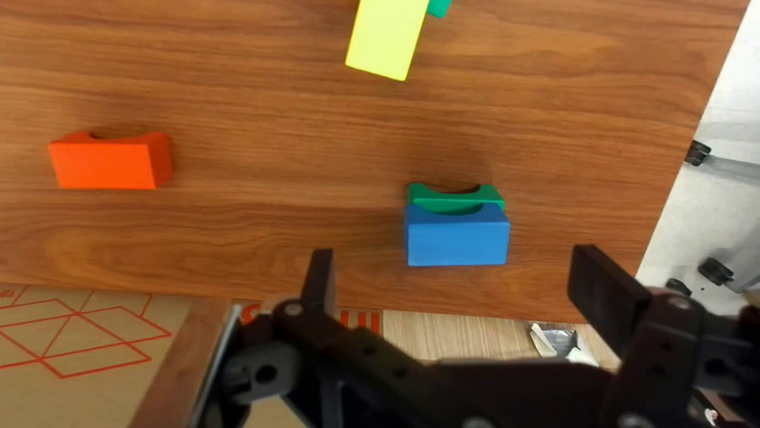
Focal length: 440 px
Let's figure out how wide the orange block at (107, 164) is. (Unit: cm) 3.3
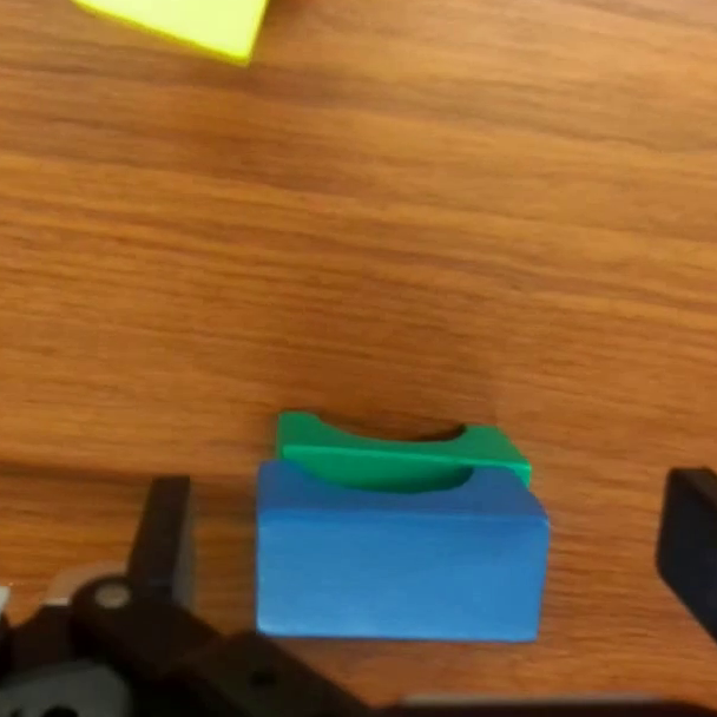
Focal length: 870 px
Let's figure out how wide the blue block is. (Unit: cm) 3.4
